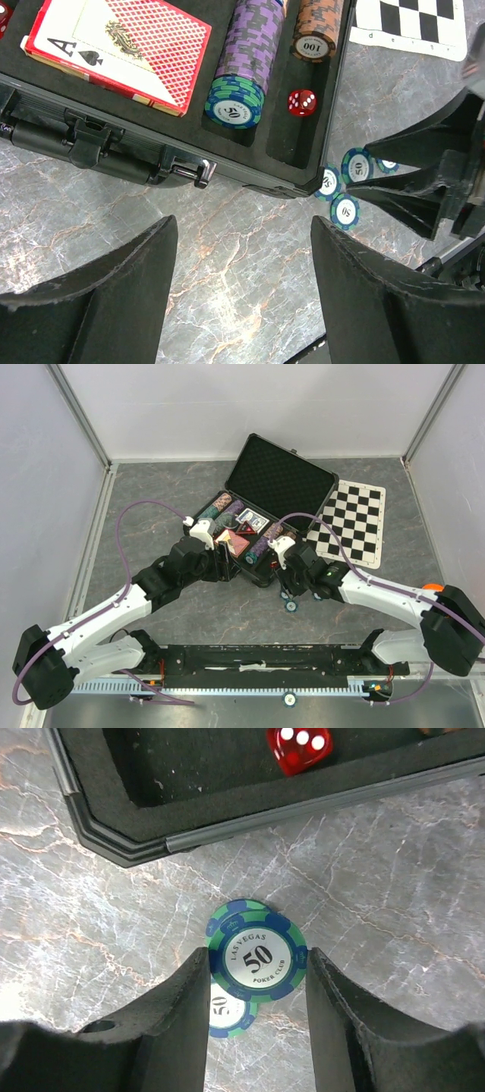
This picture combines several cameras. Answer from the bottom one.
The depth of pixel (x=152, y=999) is 3.7 in.
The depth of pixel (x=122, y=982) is 8.1 in.
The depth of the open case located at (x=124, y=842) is 4.9 in.
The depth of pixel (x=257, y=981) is 5.8 in.
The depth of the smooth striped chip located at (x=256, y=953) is 5.6 in.
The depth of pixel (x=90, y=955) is 8.0 in.
